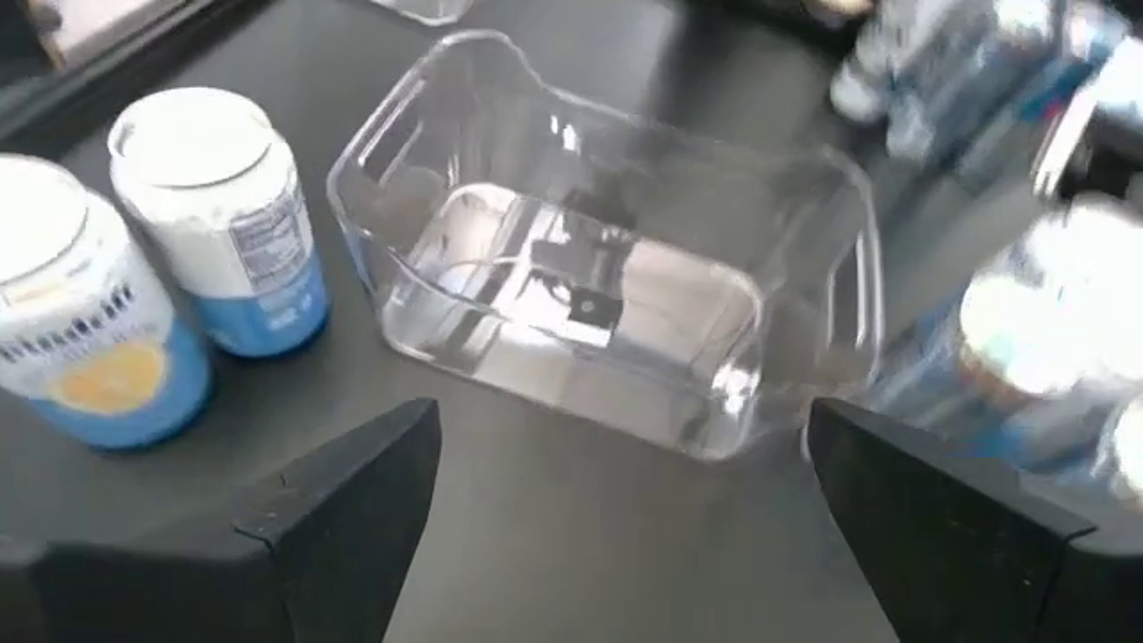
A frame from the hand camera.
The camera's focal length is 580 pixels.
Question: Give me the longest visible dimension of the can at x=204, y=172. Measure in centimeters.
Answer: 12 centimetres.

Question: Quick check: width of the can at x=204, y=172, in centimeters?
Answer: 6 centimetres.

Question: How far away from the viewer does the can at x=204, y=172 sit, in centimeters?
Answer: 21 centimetres.

